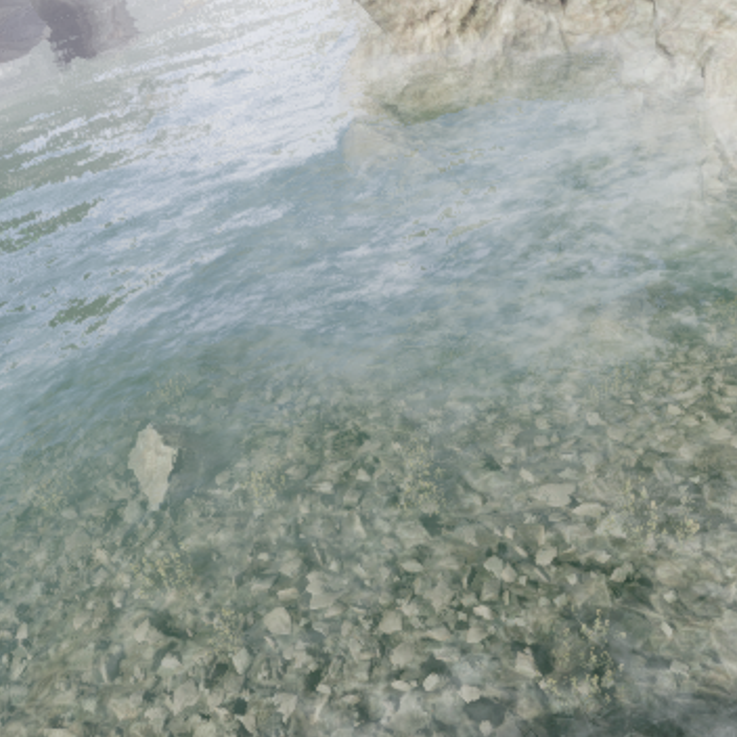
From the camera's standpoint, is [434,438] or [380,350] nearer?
[434,438]

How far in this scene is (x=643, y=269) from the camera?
7694 millimetres

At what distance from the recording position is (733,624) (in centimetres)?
339

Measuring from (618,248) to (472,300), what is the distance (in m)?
1.67

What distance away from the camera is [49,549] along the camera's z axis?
5.10m

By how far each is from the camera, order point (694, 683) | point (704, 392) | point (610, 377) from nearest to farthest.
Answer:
point (694, 683) < point (704, 392) < point (610, 377)

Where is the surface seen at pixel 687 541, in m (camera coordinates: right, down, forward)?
(1.77, 0.97, 3.81)

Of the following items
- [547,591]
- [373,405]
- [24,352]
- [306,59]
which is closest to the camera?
[547,591]

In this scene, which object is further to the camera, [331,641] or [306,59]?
[306,59]

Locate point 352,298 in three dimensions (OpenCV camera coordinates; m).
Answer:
(-0.21, -0.82, 8.17)

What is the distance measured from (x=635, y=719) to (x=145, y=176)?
12.9m

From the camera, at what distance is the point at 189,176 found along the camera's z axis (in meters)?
12.8

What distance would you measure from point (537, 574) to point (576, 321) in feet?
9.30

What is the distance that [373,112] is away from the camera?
9521 millimetres

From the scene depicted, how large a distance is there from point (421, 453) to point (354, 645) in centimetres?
161

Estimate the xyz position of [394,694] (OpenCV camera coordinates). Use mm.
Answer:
(135, 1762, 3520)

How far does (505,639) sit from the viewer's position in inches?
143

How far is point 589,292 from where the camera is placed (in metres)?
6.26

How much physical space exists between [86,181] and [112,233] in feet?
12.2

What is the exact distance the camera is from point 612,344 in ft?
18.9

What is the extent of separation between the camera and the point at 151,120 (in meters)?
15.1

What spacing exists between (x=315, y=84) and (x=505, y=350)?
11.9m

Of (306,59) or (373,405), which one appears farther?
(306,59)
